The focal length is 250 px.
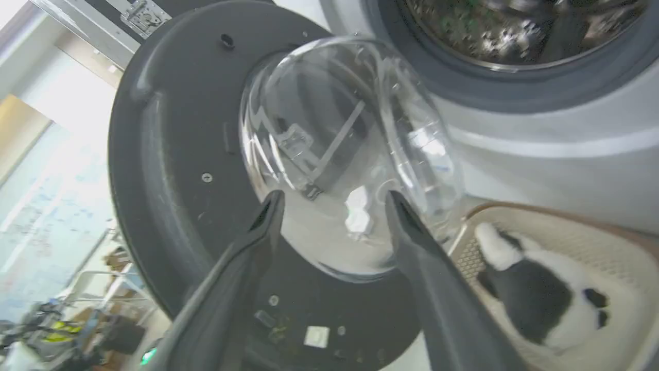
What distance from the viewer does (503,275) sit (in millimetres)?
323

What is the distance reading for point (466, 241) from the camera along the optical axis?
42.0 centimetres

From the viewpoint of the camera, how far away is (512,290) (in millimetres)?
313
